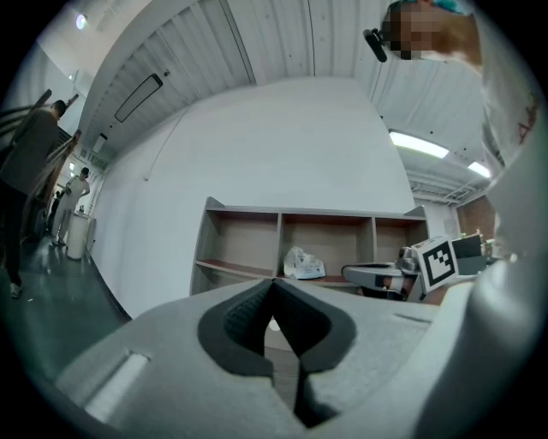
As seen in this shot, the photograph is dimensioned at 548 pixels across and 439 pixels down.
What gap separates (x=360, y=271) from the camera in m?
0.19

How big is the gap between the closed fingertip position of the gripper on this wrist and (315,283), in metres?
0.30

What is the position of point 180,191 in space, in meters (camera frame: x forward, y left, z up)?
(0.743, 0.623, 0.178)

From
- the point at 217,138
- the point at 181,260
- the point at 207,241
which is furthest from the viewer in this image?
the point at 217,138

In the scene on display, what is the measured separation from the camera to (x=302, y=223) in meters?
0.53

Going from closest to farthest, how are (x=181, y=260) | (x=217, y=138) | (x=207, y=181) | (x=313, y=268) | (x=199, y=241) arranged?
1. (x=313, y=268)
2. (x=199, y=241)
3. (x=181, y=260)
4. (x=207, y=181)
5. (x=217, y=138)

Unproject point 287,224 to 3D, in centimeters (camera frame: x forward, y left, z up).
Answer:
(54.4, -5.7, -2.5)

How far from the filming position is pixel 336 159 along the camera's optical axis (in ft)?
1.95

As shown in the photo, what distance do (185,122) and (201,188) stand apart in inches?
42.89

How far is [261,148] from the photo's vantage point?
0.70 metres

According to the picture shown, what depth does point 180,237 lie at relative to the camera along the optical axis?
2.114 feet

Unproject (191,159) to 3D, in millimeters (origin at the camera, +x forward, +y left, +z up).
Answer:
(816, 612, 441)

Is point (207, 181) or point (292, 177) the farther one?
point (207, 181)

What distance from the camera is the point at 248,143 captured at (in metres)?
0.74

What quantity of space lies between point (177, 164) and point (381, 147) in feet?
4.63

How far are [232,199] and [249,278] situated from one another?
389 mm

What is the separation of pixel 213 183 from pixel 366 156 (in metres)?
0.87

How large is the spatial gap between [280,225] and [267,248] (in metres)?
0.17

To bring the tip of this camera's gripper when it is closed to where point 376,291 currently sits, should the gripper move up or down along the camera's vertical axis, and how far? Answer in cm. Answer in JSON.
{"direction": "down", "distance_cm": 8.0}

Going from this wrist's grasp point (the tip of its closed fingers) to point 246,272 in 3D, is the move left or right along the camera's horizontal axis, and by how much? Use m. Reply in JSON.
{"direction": "left", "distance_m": 0.098}

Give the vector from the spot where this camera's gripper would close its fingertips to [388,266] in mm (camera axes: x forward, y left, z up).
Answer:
(80, -210, -38)

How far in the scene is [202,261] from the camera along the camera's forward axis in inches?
17.87

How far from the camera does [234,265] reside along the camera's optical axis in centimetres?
49.7

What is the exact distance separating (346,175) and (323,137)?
280 millimetres

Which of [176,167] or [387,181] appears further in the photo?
[176,167]

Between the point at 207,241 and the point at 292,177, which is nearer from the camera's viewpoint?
the point at 207,241

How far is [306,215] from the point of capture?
423 millimetres
